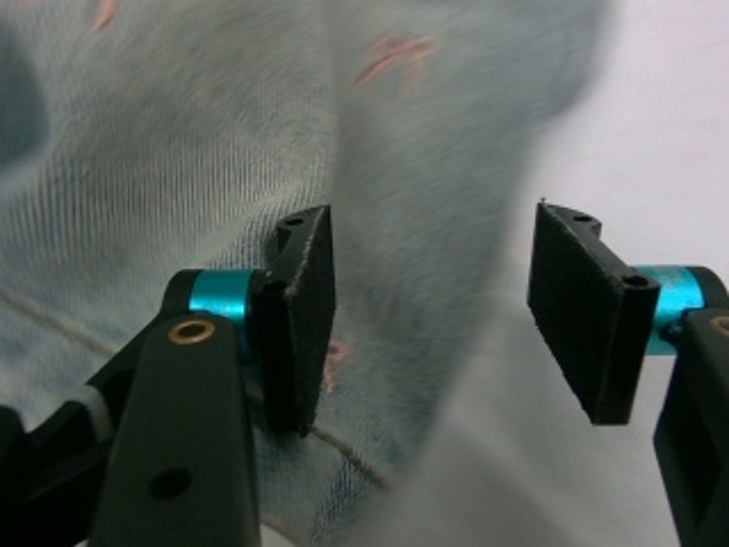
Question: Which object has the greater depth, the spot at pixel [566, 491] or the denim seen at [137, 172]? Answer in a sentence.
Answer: Of the spot at pixel [566, 491] and the denim seen at [137, 172], the one farther from the camera is the denim seen at [137, 172].

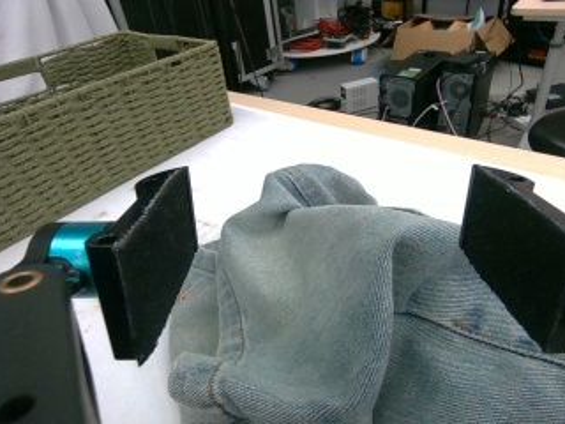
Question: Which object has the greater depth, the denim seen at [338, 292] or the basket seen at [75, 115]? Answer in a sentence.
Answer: Of the denim seen at [338, 292] and the basket seen at [75, 115], the one farther from the camera is the basket.

